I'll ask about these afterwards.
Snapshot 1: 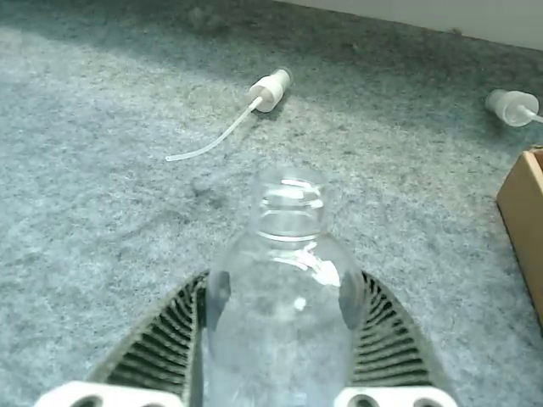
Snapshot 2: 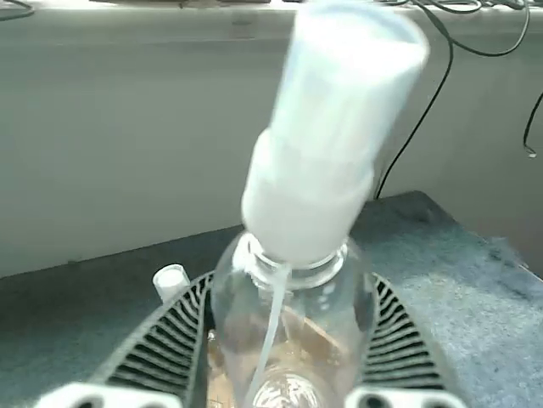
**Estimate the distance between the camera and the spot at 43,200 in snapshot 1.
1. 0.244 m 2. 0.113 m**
1

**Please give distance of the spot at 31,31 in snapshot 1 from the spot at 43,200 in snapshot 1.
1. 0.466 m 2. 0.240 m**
2

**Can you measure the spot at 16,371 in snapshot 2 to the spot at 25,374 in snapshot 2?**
0.009 m

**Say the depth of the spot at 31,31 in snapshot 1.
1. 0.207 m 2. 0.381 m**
2

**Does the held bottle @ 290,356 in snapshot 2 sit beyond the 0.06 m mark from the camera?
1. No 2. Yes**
2

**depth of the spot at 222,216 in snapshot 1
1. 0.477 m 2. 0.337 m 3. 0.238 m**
3

